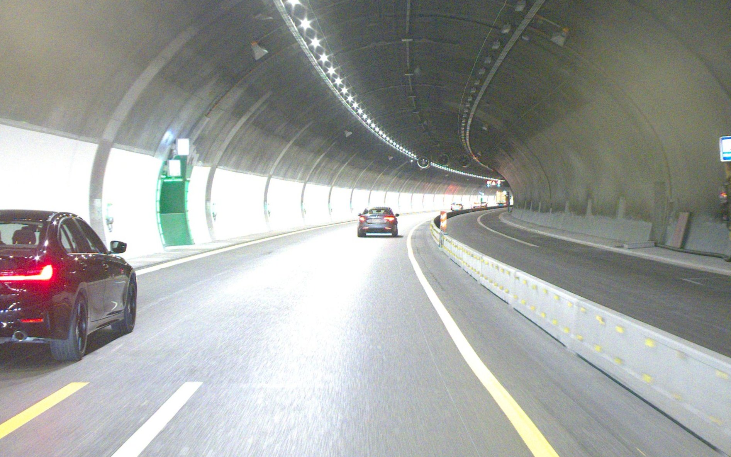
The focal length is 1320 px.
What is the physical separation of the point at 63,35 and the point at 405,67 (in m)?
40.5

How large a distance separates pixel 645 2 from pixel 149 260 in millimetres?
13870

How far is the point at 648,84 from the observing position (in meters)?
41.3

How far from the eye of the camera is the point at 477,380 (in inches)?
455

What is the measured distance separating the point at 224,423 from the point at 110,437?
92 cm

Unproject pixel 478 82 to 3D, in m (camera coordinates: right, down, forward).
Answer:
(5.88, -7.56, 68.79)

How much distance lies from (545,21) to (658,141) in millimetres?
6451

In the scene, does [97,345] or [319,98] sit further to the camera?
[319,98]

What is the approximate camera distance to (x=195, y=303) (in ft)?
65.9

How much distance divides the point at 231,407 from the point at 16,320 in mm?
2106

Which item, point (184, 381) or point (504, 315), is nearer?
point (184, 381)

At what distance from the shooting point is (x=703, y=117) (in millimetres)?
38123

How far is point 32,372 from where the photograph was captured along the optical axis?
1151cm

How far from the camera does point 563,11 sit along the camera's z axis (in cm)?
3960

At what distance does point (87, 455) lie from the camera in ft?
26.1

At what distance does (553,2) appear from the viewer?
37.9 metres

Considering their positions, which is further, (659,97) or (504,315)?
(659,97)

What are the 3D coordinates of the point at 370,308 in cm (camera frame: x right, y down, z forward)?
(8, 117, 1942)

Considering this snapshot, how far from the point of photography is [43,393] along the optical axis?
10628mm

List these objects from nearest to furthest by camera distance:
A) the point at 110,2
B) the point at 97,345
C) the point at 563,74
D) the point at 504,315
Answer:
the point at 97,345 < the point at 504,315 < the point at 110,2 < the point at 563,74

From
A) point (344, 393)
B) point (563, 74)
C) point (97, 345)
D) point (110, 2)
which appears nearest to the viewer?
point (344, 393)

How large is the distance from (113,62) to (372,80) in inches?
1517

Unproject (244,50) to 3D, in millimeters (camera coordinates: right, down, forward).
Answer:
(-3705, -5410, 40449)
